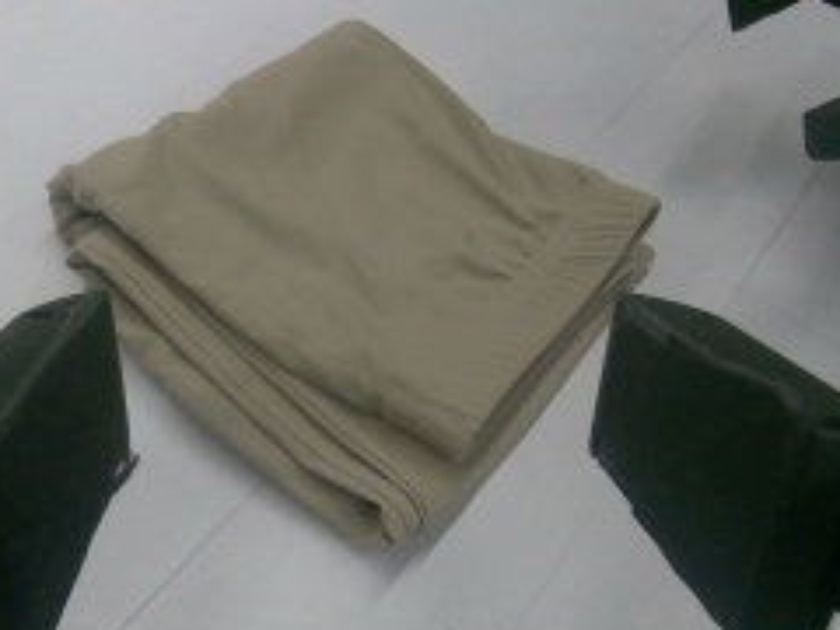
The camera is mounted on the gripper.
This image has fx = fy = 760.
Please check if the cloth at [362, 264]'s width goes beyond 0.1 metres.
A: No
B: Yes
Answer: B
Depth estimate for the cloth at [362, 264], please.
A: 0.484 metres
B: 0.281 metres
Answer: B
